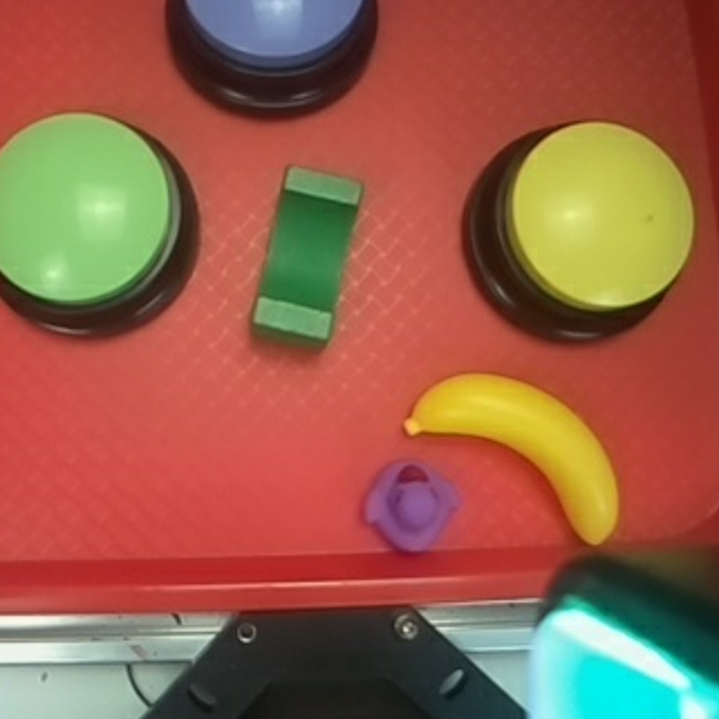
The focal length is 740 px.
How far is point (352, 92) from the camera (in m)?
0.304
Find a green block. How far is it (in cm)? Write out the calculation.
Location: (310, 256)
Endpoints: (288, 341), (324, 174)
Span in pixels = √((324 - 288)² + (341 - 174)²) = 171 px
Physical span ≈ 6.2 cm
Distance from the camera = focal length × physical span / span in pixels = 740 × 6.2 / 171 = 26.8 cm
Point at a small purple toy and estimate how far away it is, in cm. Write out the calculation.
Location: (413, 505)
Endpoints: (390, 544), (429, 466)
Span in pixels = √((429 - 390)² + (544 - 466)²) = 87 px
Physical span ≈ 3.3 cm
Distance from the camera = focal length × physical span / span in pixels = 740 × 3.3 / 87 = 28.1 cm
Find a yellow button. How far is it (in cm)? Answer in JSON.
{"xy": [601, 216], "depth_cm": 26.3}
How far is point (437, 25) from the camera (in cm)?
30.8
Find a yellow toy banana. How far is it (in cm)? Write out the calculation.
Location: (529, 442)
Endpoints: (433, 387), (619, 500)
Span in pixels = √((619 - 433)² + (500 - 387)²) = 218 px
Physical span ≈ 8.2 cm
Distance from the camera = focal length × physical span / span in pixels = 740 × 8.2 / 218 = 27.8 cm
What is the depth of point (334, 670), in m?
0.270
